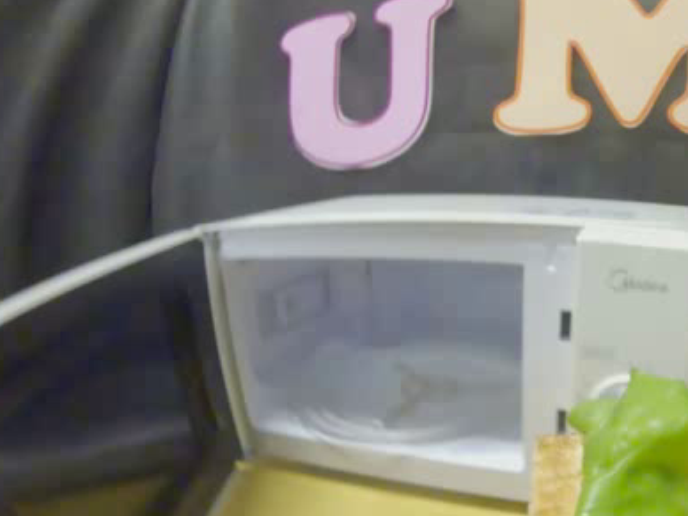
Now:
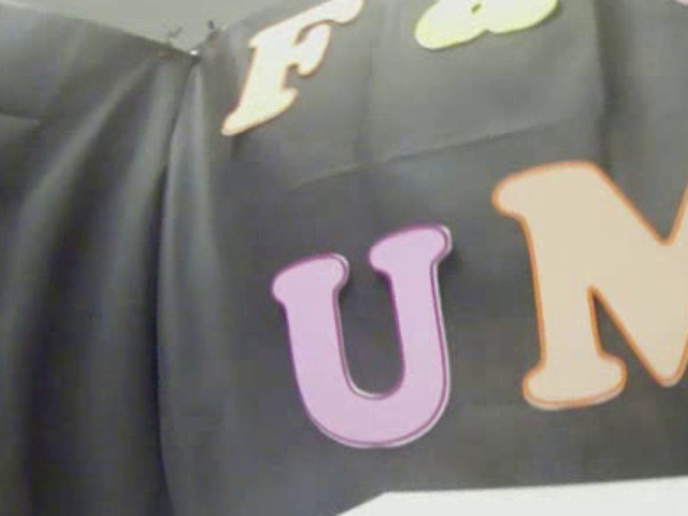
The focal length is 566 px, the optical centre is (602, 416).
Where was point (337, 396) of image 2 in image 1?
[324, 124]
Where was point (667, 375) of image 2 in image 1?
[629, 118]
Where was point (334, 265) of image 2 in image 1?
[342, 20]
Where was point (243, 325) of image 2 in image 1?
[248, 77]
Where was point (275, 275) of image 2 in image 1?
[286, 31]
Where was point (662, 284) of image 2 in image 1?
[638, 46]
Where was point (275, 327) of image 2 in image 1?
[278, 74]
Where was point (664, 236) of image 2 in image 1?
[648, 10]
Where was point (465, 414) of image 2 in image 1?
[438, 142]
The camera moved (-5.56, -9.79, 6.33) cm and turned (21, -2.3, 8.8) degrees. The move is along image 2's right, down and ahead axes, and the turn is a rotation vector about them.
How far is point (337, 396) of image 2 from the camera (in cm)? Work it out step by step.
Match in image 1: (324, 124)
Lens distortion: too large to triangulate
Depth by eye ≈ 68.7 cm
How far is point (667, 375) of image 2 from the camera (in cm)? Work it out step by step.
Match in image 1: (629, 118)
Lens distortion: too large to triangulate
Depth by eye ≈ 61.0 cm
